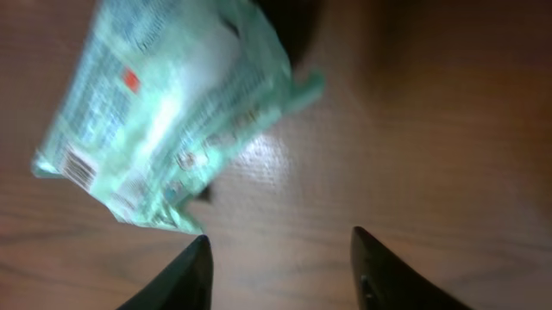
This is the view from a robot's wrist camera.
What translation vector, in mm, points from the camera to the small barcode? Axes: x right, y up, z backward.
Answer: (-80, -7, -114)
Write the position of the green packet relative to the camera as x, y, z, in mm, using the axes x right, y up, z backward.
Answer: (-27, 20, -84)
